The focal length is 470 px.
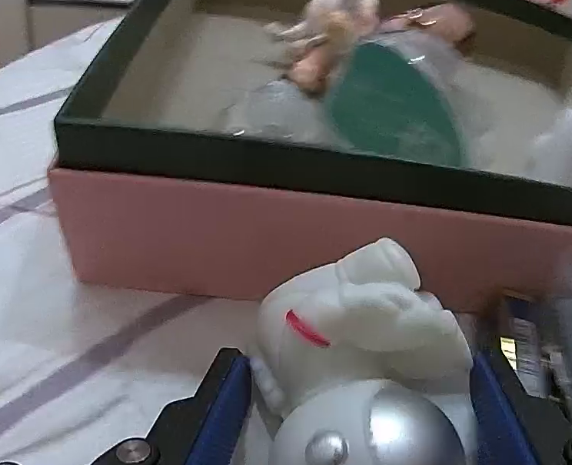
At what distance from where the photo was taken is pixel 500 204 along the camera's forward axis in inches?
4.68

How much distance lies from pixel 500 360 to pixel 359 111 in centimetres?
11.4

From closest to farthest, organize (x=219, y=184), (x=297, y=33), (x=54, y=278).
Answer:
(x=219, y=184) < (x=54, y=278) < (x=297, y=33)

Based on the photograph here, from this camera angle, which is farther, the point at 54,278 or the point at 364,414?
the point at 54,278

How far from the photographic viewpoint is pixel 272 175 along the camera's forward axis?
0.372ft

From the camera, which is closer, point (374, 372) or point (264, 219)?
point (374, 372)

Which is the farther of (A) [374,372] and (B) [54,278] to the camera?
(B) [54,278]

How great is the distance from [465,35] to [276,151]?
182 millimetres

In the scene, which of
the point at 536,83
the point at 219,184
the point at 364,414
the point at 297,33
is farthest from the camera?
the point at 536,83

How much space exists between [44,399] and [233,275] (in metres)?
0.066

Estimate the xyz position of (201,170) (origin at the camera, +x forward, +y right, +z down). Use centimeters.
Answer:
(11.2, -2.1, -1.5)

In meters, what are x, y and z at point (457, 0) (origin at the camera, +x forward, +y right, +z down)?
(0.290, 0.116, -0.165)

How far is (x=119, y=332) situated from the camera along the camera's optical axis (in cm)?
13.1

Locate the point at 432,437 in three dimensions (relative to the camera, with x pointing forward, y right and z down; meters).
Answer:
(0.085, 0.028, 0.041)

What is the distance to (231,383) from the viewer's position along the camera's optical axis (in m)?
0.105

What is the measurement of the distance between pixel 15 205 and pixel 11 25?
1.081m

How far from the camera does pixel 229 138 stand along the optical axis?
0.108 meters

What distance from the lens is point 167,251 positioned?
0.131 meters

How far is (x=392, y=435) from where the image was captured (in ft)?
0.275

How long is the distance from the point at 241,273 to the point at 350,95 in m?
0.089

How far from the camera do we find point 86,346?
125mm

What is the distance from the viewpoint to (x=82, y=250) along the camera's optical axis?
0.131 meters

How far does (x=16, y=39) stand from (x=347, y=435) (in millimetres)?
1238
